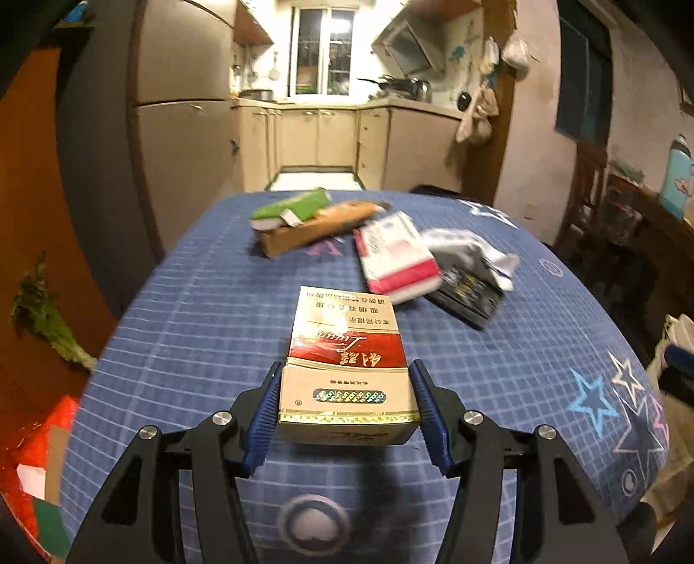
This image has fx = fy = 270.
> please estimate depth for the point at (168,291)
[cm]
Approx. 22.6 cm.
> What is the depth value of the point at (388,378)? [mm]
Approx. 108 mm.
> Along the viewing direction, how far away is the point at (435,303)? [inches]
Approx. 9.2 in.
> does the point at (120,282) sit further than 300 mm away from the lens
Yes.
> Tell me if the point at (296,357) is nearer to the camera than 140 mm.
Yes.
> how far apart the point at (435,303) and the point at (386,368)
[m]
Approx. 0.140 m.
